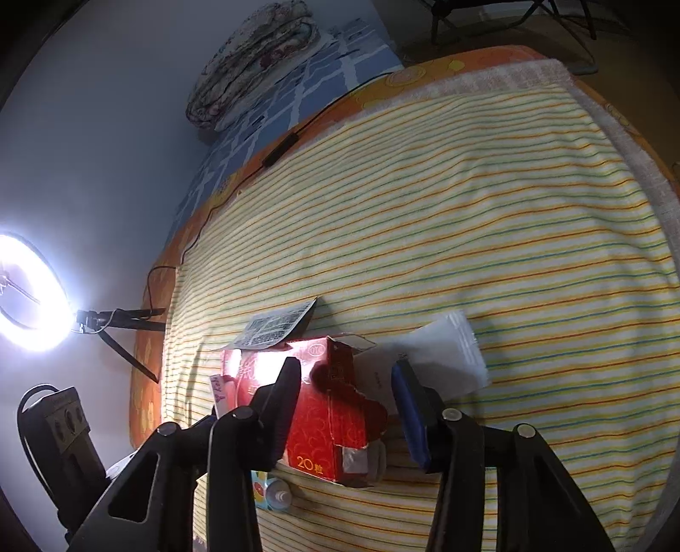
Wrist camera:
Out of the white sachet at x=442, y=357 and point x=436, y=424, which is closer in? Point x=436, y=424.
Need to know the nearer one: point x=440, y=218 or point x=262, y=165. Point x=440, y=218.
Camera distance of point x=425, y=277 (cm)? 14.7 cm.
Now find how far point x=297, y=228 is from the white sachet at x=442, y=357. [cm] 17.2 cm.
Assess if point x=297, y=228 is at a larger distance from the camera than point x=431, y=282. Yes.
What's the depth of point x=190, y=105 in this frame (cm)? 80.0 cm.
